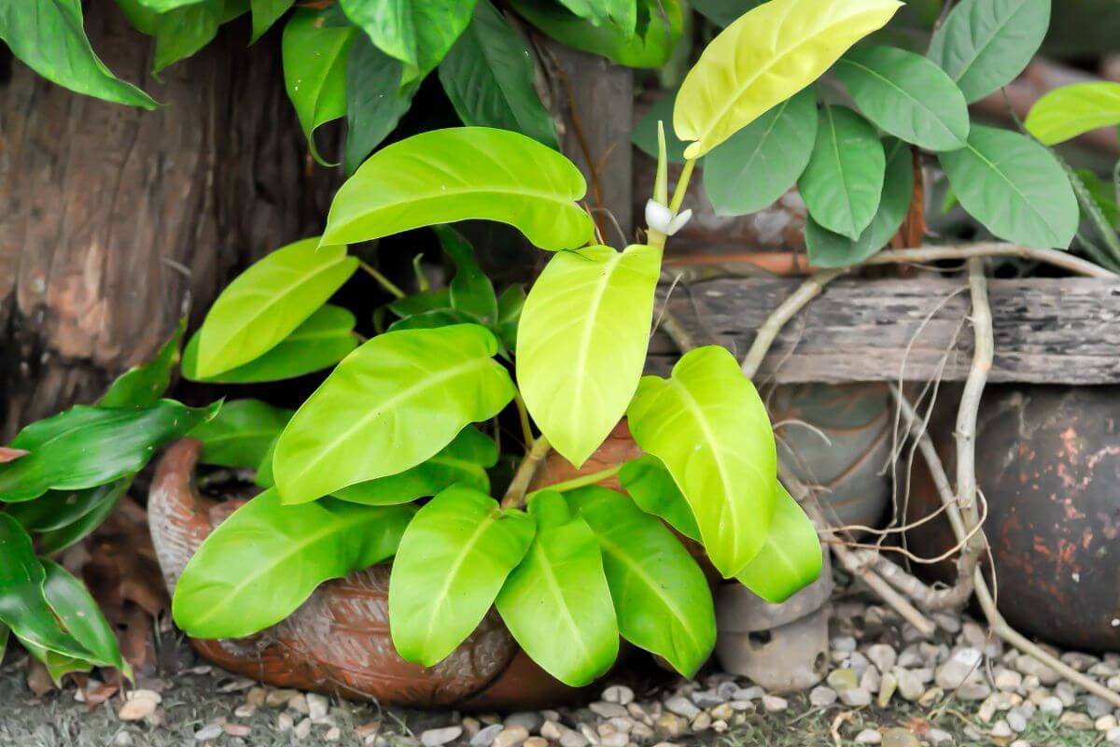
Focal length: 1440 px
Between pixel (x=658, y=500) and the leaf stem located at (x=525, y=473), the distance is 11.8 cm.
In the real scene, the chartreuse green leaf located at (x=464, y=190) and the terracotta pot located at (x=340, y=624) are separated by 34.4 cm, point to point.
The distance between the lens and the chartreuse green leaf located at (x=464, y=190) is 98.4 cm.
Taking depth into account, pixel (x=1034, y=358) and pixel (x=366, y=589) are 56.7 cm apart.
